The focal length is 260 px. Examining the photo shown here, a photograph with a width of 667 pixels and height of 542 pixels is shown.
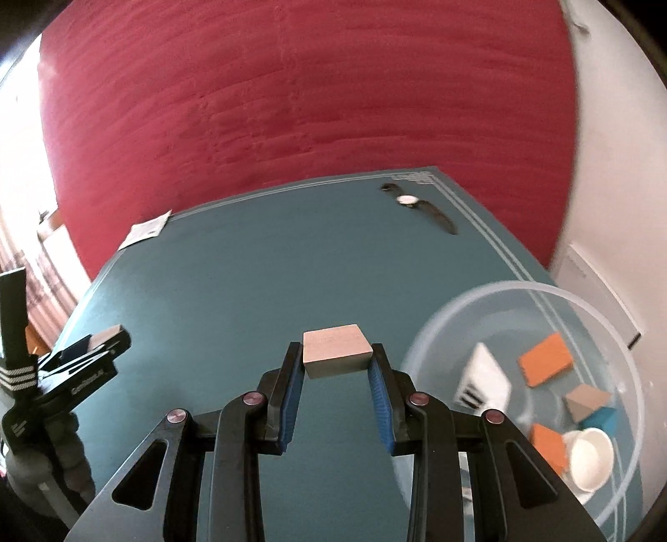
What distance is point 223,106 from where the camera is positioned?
412mm

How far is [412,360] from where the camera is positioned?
15.6 cm

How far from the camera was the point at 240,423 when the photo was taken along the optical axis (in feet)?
0.204

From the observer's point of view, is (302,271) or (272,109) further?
(272,109)

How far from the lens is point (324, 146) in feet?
1.598

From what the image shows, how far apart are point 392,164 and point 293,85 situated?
273 millimetres

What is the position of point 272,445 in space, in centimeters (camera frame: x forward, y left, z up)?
(6.2, 1.8, -4.6)

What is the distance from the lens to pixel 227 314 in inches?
10.16

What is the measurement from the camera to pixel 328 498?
12.0 centimetres

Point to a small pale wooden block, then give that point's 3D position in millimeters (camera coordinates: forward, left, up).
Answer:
(335, 350), at (112, 0, -30)

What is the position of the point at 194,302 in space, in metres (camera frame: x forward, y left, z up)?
(0.279, 0.171, -0.024)

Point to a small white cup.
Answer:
(590, 459)

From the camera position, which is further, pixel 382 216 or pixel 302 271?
pixel 382 216

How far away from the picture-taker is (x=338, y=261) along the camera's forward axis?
0.299 m

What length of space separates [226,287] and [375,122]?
1.413 ft

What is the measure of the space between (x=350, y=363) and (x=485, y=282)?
0.203 m

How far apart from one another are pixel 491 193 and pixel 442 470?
26.68 inches

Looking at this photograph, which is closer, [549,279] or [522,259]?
[549,279]

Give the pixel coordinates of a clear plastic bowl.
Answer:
(492, 292)

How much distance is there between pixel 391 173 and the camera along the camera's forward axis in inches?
19.59
